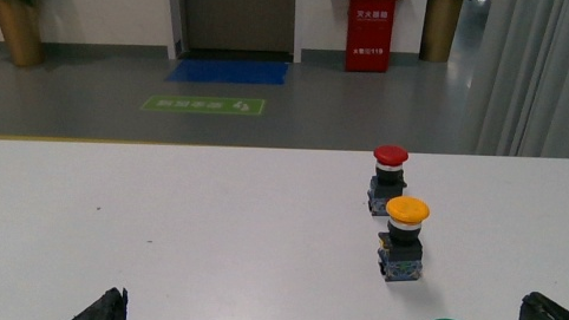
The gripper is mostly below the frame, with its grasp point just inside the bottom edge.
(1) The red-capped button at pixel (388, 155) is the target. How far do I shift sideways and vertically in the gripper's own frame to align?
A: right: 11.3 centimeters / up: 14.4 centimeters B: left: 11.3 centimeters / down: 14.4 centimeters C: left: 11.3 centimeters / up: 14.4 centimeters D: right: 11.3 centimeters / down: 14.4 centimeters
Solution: D: right: 11.3 centimeters / down: 14.4 centimeters
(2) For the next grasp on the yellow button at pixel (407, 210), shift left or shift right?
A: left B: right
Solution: B: right
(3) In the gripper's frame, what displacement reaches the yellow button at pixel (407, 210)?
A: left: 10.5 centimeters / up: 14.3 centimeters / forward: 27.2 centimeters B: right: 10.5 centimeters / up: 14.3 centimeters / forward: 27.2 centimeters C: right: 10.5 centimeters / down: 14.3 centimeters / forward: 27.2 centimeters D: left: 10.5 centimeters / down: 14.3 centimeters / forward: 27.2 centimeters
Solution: C: right: 10.5 centimeters / down: 14.3 centimeters / forward: 27.2 centimeters
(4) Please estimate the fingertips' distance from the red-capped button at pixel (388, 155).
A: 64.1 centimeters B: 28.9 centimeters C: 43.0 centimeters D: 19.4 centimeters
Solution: C: 43.0 centimeters
